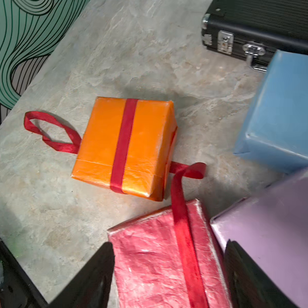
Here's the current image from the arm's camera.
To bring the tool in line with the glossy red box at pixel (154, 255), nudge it left.
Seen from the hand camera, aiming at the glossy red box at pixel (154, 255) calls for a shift down.
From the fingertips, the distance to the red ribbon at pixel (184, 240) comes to 12.3 centimeters.
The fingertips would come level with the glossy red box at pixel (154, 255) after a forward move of 7.5 centimeters.
